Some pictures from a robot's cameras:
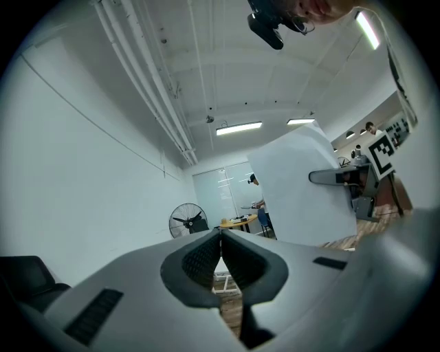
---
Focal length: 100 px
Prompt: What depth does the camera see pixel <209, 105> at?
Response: roughly 2.56 metres

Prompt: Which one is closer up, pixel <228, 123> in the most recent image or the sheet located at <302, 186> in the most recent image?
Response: the sheet located at <302, 186> in the most recent image

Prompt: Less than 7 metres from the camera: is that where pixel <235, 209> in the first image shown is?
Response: yep

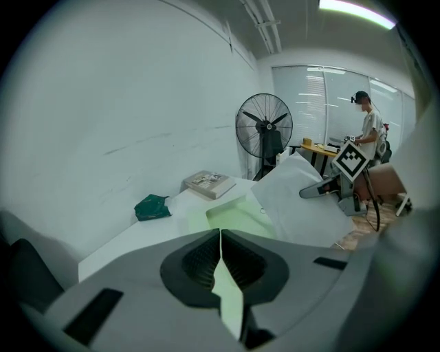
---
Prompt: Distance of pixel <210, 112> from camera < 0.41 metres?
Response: nope

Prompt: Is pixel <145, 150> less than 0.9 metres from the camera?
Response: yep

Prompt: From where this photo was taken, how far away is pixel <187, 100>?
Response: roughly 0.54 metres

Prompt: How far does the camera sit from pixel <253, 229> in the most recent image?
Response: roughly 0.31 metres

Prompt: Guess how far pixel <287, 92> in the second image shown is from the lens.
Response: roughly 1.62 metres

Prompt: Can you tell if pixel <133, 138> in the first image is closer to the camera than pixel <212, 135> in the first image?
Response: yep

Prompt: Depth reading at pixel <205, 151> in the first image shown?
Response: roughly 3.63 metres

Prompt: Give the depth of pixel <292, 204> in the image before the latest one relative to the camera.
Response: roughly 0.21 metres

